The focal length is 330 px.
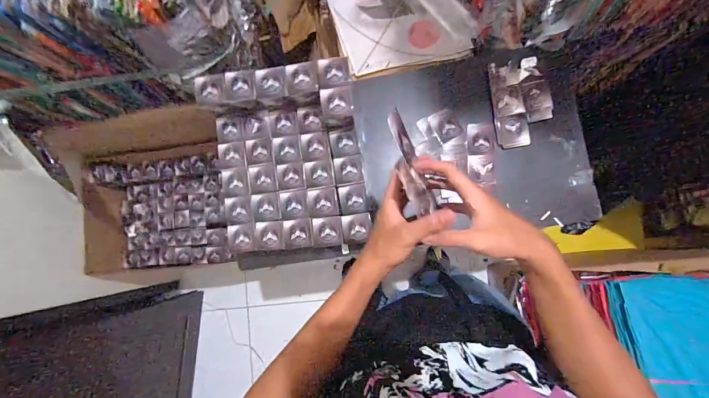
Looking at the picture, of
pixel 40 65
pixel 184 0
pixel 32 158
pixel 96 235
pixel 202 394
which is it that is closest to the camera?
pixel 184 0

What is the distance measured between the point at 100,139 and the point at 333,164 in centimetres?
86.7

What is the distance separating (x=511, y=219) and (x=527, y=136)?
0.42 metres

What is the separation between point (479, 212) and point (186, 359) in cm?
152.7

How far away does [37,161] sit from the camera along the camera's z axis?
78.0cm

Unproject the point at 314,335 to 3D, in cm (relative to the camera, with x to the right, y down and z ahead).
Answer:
(-4.5, 15.6, 37.7)

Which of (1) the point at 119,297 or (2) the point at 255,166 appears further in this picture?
(1) the point at 119,297

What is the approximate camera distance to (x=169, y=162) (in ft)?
3.69

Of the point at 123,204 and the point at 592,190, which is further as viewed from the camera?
the point at 123,204

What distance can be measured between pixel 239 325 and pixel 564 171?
1.37 metres

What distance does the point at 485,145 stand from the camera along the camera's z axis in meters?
0.72

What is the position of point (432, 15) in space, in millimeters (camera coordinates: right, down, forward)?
(205, -486, 868)

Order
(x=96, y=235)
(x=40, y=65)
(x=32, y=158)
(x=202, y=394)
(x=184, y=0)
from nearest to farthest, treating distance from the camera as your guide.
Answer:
(x=184, y=0) → (x=40, y=65) → (x=32, y=158) → (x=96, y=235) → (x=202, y=394)

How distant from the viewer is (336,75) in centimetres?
62.8

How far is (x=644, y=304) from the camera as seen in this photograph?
603 millimetres

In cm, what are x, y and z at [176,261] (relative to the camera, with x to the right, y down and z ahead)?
(-63.3, 22.4, 117.0)

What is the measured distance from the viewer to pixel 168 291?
138.6 cm

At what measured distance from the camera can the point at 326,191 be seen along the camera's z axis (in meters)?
0.69

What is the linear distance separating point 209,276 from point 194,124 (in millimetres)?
714

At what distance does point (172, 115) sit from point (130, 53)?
549mm

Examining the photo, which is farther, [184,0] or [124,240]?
[124,240]

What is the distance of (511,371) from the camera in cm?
30.2

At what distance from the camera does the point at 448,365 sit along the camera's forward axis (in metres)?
0.33
